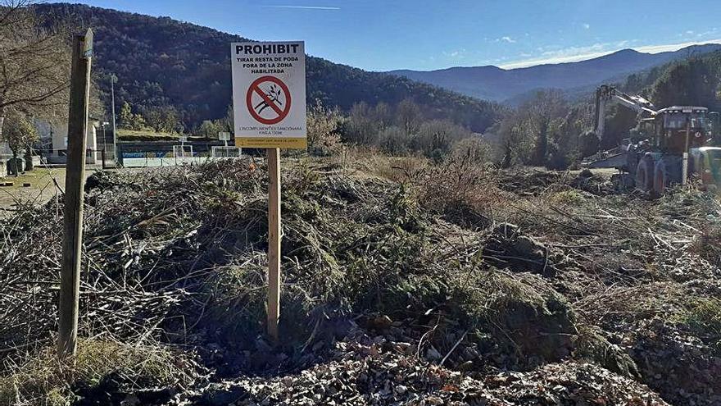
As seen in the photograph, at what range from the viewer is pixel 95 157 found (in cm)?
3456

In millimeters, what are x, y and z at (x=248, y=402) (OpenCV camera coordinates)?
(-711, 1265, 2988)

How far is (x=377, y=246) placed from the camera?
17.0ft

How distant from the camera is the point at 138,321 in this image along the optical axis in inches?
150

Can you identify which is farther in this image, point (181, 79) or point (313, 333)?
point (181, 79)

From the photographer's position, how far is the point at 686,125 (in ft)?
45.9

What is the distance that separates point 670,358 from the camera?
387cm

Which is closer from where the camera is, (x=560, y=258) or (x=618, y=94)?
(x=560, y=258)

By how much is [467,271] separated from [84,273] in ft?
11.6

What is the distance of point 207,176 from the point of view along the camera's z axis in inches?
294

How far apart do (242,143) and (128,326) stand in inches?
65.3

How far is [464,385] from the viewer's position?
3166mm

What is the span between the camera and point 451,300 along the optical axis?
13.7 ft

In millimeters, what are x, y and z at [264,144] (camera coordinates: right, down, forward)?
(-748, -452, 3652)

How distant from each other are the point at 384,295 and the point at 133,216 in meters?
3.33

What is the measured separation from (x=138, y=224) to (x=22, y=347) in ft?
7.25

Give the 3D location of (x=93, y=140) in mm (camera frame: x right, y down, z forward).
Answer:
(-21161, -4941, 37312)

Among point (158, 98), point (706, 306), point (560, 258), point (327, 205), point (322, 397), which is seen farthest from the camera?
point (158, 98)

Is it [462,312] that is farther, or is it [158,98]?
[158,98]

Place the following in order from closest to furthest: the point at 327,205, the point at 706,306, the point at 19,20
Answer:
the point at 706,306 < the point at 327,205 < the point at 19,20

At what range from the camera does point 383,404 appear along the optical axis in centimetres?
300

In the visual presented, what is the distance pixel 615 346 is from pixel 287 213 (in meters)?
3.62

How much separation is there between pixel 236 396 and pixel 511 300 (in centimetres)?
243
